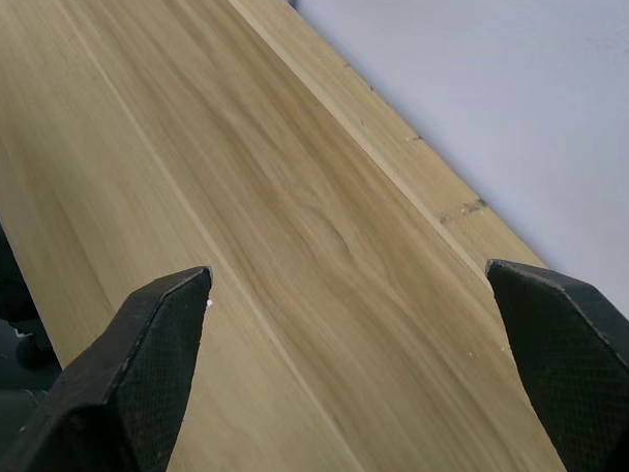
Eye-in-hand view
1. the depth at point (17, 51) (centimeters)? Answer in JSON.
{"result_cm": 30.6}
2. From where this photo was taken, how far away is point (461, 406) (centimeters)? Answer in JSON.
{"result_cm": 23.3}
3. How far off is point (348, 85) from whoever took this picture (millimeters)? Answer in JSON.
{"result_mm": 355}
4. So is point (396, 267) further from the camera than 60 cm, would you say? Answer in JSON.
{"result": false}
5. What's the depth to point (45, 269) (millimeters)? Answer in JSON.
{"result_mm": 237}
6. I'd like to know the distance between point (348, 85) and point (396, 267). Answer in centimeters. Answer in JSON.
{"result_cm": 17.7}
